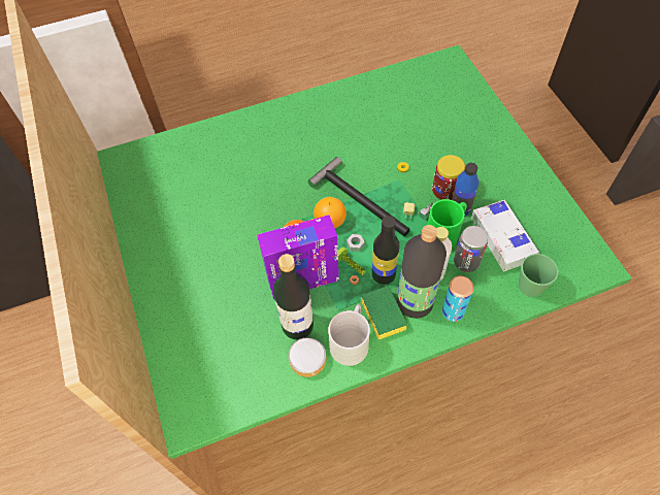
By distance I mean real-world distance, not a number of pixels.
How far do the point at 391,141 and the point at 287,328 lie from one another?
65.7cm

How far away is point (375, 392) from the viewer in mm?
2084

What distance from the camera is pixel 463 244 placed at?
142.5cm

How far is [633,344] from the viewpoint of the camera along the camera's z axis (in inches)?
84.54

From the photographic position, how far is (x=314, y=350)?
4.499 feet

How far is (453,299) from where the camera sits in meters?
1.347

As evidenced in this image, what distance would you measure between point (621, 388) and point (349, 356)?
1.220m

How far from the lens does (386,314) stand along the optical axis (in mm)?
1416

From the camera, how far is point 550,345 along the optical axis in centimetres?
215.4

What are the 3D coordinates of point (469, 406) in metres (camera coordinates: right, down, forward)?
(0.471, 0.537, 2.049)

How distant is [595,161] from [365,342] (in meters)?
1.738

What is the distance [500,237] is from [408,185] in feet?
0.955

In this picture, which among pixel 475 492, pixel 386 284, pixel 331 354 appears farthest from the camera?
pixel 475 492

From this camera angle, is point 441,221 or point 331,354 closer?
point 331,354

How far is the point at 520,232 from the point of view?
151.4cm

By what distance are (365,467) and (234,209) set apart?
0.949 meters

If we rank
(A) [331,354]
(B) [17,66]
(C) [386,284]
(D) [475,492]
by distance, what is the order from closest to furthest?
(B) [17,66]
(A) [331,354]
(C) [386,284]
(D) [475,492]

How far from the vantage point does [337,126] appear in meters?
1.768

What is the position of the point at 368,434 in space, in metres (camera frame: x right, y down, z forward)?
(0.128, 0.618, 2.010)

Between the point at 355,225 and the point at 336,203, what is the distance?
0.089m

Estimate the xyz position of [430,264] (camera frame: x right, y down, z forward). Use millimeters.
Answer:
(205, 35, 1238)

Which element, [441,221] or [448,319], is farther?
[441,221]
